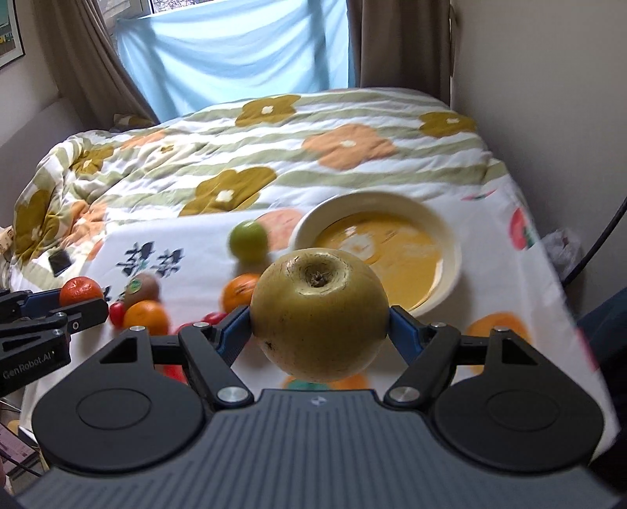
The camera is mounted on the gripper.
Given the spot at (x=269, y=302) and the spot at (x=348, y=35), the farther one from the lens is the spot at (x=348, y=35).
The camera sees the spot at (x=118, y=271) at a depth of 0.386m.
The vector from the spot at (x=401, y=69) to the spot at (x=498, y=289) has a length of 1.365m.
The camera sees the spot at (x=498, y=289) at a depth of 0.304m.
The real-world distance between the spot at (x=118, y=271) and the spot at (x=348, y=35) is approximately 1.478m.
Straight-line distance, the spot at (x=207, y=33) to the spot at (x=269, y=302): 1.674m.
